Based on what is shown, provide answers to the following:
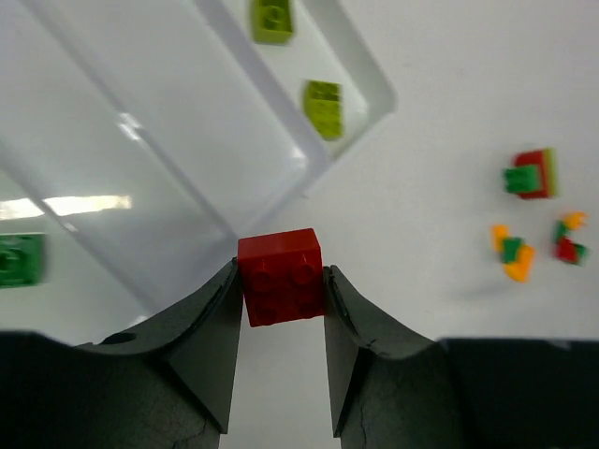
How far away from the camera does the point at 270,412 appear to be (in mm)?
321

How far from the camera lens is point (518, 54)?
47.3cm

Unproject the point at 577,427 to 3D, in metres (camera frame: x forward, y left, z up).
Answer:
(0.029, -0.022, -0.016)

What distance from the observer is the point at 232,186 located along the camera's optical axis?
0.299m

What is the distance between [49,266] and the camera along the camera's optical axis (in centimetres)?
24.3

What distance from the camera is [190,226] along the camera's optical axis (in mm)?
284

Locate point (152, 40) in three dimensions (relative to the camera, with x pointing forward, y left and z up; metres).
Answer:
(0.271, 0.109, 0.139)

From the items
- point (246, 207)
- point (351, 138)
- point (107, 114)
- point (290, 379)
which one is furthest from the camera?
point (351, 138)

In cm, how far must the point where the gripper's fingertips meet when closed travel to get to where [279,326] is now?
18.9

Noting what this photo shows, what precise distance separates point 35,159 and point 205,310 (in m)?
0.218

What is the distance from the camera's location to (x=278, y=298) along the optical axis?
0.480ft

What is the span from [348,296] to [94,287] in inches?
8.58

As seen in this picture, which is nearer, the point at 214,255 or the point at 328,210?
the point at 214,255

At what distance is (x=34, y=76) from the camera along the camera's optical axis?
239 mm

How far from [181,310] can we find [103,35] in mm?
250

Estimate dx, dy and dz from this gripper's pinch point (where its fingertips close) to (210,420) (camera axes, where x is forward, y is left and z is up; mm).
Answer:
(-57, 16, -31)

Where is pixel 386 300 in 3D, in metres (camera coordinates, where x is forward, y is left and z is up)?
(0.377, -0.090, -0.076)

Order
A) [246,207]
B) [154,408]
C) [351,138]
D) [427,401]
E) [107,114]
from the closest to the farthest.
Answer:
1. [427,401]
2. [154,408]
3. [107,114]
4. [246,207]
5. [351,138]

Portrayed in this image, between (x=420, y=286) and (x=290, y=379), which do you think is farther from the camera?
(x=420, y=286)

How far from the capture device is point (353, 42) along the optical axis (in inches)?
12.60

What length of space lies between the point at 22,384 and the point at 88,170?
10.01 inches

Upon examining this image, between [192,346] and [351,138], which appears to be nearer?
[192,346]

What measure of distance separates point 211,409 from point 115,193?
0.697 feet

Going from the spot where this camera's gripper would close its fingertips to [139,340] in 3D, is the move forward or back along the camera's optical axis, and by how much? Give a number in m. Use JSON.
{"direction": "back", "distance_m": 0.078}

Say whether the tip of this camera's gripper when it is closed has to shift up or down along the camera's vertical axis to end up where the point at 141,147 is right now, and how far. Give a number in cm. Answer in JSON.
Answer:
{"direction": "up", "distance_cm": 7.6}

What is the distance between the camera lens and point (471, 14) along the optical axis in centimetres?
43.3

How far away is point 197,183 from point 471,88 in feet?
1.138
